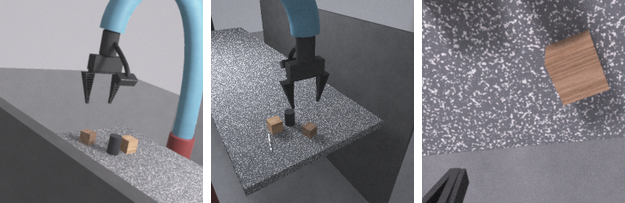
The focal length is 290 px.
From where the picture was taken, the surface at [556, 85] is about 19.7 cm away.
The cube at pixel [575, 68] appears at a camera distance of 18.9 cm.
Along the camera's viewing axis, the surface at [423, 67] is 23.8 cm out.
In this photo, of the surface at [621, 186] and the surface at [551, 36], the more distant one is the surface at [621, 186].
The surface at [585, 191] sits 150.1 cm from the camera.
